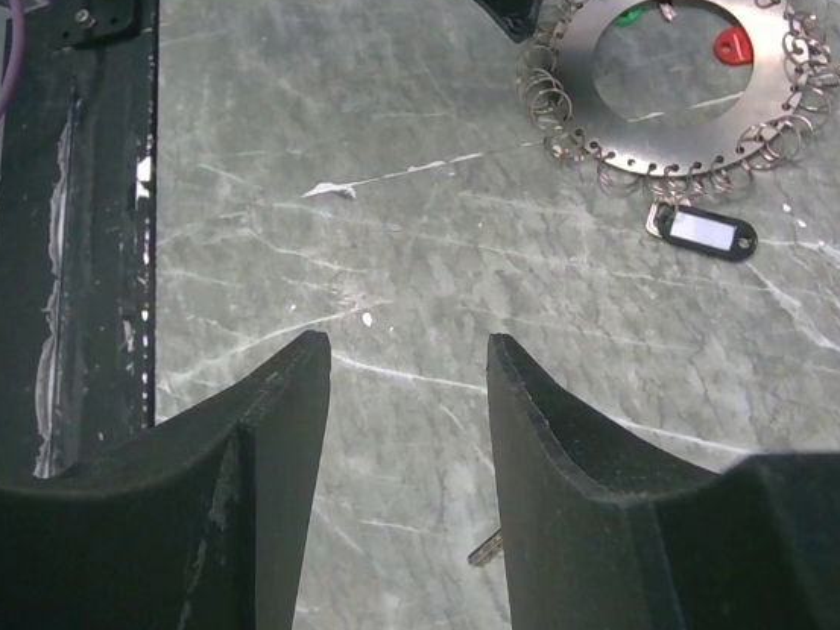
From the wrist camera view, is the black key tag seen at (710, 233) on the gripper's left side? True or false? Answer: false
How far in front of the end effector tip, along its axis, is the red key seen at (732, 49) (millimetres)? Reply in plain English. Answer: For the fingertips to be even with the red key seen at (732, 49), the arm must advance 248 mm.
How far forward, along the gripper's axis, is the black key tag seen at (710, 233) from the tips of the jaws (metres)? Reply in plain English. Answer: In the gripper's forward direction, the gap from the tips to the black key tag seen at (710, 233) measures 0.149 m.
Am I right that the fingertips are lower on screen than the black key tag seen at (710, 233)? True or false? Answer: True.
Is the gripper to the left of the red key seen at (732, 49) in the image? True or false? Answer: true
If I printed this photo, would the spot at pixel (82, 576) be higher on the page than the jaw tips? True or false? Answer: False.
